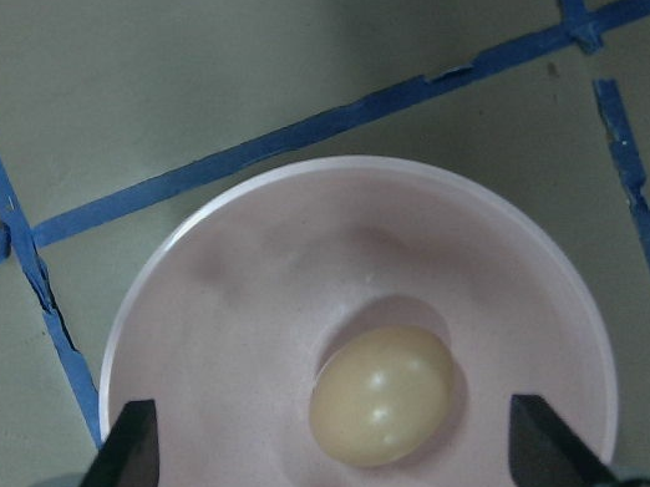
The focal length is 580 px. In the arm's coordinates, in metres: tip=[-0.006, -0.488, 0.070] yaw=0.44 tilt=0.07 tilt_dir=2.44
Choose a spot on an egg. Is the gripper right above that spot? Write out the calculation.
Egg: pixel (381, 396)
Spot straight below the gripper: (322, 346)
Offset right in the picture ≈ 0.020 m
Offset up in the picture ≈ -0.009 m
Picture right, in the arm's axes = (cos(yaw), sin(yaw)) = (cos(0.44), sin(0.44)) = (0.905, 0.426)
Picture up, in the arm's axes = (-sin(yaw), cos(yaw)) = (-0.426, 0.905)
Move = offset right · picture right + offset up · picture up = 0.020 · (0.905, 0.426) + (-0.009) · (-0.426, 0.905) = (0.022, 0.000) m
Target = tip + move = (-0.006, -0.488) + (0.022, 0.000) = (0.016, -0.488) m
Length of the move = √(0.022² + 0.000²) = 0.022 m
Lined up (within 0.02 m)? 0.022 ≥ 0.02, so no
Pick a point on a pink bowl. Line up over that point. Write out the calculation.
Pink bowl: pixel (323, 250)
Spot straight below the gripper: (322, 346)
Offset right in the picture ≈ 0.001 m
Offset up in the picture ≈ 0.038 m
Picture right, in the arm's axes = (cos(yaw), sin(yaw)) = (cos(0.44), sin(0.44)) = (0.905, 0.426)
Picture up, in the arm's axes = (-sin(yaw), cos(yaw)) = (-0.426, 0.905)
Move = offset right · picture right + offset up · picture up = 0.001 · (0.905, 0.426) + 0.038 · (-0.426, 0.905) = (-0.015, 0.035) m
Target = tip + move = (-0.006, -0.488) + (-0.015, 0.035) = (-0.021, -0.453) m
Length of the move = √((-0.015)² + 0.035²) = 0.038 m
Lined up before moving (within 0.02 m)? 0.038 ≥ 0.02, so no
